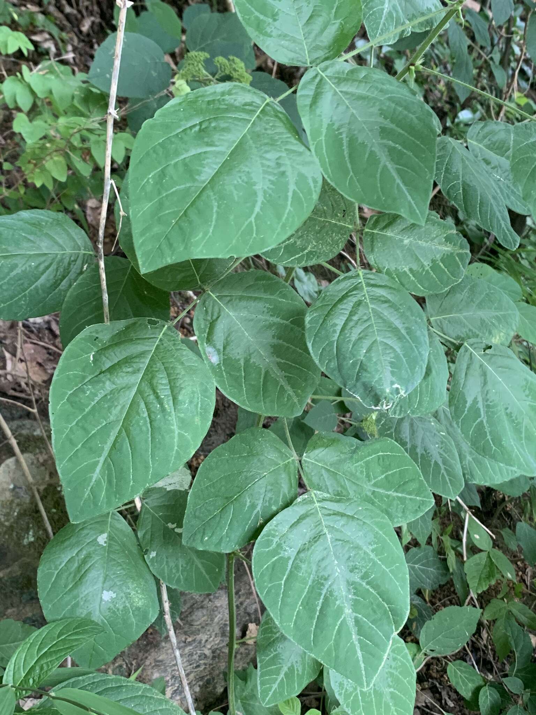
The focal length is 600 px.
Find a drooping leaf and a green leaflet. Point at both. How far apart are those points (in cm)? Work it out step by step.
Drooping leaf: at (333, 585), depth ≈ 29.2 cm
Green leaflet: at (126, 411), depth ≈ 27.3 cm
Offset in the image plane ≈ 12.9 cm
Depth offset = 29.2 - 27.3 = 1.9 cm
Distance = sqrt(offset in the image plane^2 + depth offset^2) = sqrt(12.9^2 + 1.9^2) = 13.0 cm
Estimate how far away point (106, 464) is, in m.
0.264
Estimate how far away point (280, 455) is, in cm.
33.8
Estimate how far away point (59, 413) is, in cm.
26.4
